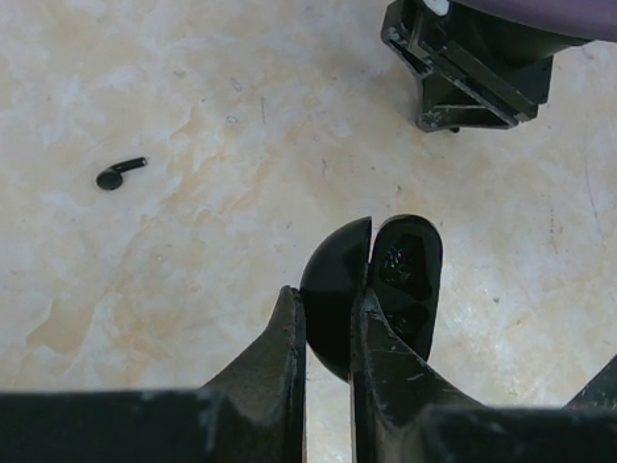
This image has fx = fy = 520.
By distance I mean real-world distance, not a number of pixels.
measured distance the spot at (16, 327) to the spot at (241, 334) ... 5.2 inches.
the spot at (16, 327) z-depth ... 12.1 inches.
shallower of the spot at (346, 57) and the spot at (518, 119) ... The spot at (518, 119).
